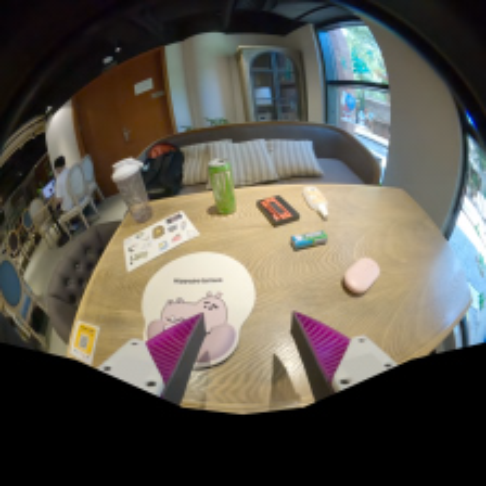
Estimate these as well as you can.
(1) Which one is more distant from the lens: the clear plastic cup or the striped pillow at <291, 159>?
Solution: The striped pillow
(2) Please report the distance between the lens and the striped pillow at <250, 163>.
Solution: 1182 millimetres
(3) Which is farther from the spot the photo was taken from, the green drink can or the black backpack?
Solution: The black backpack
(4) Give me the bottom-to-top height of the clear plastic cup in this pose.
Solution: 200 millimetres
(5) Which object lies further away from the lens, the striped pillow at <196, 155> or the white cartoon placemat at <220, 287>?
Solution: The striped pillow
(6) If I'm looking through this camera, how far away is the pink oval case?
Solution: 310 millimetres
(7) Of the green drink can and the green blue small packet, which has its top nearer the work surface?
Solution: The green blue small packet
